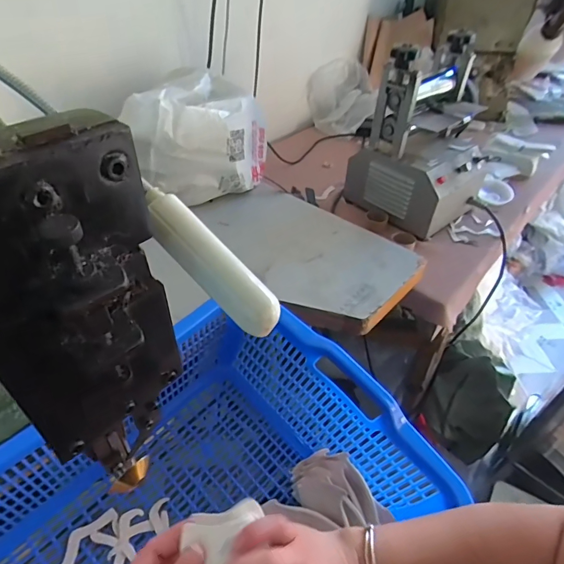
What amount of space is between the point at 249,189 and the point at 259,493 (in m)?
0.515

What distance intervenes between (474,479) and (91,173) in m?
1.280

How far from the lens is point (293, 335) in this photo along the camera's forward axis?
1.750ft

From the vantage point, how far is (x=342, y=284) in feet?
1.968

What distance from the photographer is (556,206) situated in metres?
1.605

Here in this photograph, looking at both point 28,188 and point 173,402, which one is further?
point 173,402

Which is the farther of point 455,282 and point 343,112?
point 343,112

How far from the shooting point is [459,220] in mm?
831

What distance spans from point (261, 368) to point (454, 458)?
80.5 cm

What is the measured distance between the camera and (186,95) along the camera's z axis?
0.650 meters

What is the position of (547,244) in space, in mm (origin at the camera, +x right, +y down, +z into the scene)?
(1028, -144, 1622)

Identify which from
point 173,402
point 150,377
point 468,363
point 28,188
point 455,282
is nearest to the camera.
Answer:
point 28,188

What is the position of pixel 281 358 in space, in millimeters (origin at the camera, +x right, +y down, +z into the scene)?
(-1, 108, 570)

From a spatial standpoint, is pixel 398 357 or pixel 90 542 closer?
pixel 90 542

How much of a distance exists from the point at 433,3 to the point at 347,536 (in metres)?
1.324

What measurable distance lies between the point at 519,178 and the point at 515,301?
0.571m

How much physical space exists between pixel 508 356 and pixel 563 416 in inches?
18.48

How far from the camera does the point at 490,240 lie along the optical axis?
785 millimetres

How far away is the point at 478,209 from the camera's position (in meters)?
0.821

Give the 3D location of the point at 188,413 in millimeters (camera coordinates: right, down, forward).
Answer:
(-135, 190, 577)

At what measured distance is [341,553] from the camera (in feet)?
1.057

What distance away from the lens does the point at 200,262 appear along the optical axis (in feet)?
0.629

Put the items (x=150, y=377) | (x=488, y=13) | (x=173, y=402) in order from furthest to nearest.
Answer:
1. (x=488, y=13)
2. (x=173, y=402)
3. (x=150, y=377)
